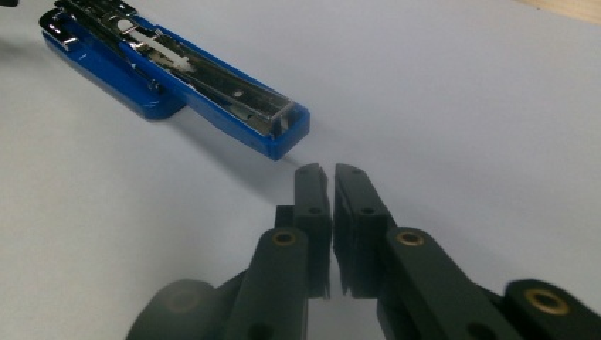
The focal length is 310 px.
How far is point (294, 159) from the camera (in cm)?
15.8
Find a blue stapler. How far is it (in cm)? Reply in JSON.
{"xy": [158, 72], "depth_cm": 15.2}
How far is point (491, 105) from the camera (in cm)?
17.9
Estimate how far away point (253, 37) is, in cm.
21.8
